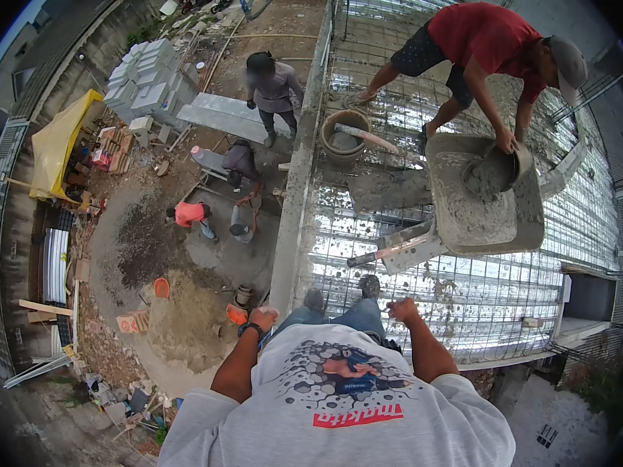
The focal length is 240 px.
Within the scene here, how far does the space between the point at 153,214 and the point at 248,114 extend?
3.336m

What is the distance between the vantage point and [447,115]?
120.0 cm

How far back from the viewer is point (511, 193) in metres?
1.009

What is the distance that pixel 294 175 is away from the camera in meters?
1.865

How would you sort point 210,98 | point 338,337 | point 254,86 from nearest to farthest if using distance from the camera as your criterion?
point 338,337, point 254,86, point 210,98

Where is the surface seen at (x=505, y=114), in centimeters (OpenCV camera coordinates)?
(182.3, -113.6, 148.4)

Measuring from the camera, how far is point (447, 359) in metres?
0.400

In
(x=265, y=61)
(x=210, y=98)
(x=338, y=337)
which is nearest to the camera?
(x=338, y=337)

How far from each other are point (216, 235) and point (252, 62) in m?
3.387

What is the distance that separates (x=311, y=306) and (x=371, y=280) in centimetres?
37.8

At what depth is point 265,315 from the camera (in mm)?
662

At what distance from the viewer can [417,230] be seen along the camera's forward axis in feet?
4.639

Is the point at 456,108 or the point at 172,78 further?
the point at 172,78

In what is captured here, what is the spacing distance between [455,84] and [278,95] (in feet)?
5.072

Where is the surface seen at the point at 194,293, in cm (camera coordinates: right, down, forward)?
(-224.9, 115.3, 411.7)

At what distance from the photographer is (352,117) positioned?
4.009ft

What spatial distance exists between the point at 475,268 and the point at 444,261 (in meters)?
0.270

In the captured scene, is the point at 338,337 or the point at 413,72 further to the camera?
the point at 413,72

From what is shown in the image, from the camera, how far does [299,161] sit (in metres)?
1.864

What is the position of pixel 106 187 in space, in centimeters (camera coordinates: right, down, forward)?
(-566.2, -131.3, 471.2)

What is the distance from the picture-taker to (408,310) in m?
0.612

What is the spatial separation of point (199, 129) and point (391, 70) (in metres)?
5.426

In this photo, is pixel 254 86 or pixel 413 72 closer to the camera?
pixel 413 72
